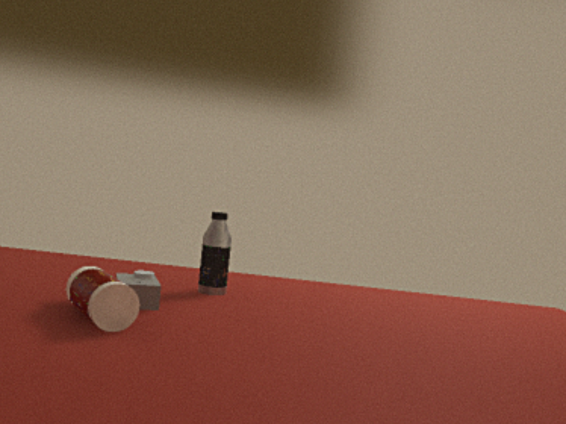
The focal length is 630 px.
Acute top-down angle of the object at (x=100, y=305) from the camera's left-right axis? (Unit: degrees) 57
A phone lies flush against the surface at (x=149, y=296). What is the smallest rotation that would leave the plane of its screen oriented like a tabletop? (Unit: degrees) 90
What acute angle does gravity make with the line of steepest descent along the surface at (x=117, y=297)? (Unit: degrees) 0
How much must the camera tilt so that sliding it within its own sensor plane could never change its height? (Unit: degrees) 87
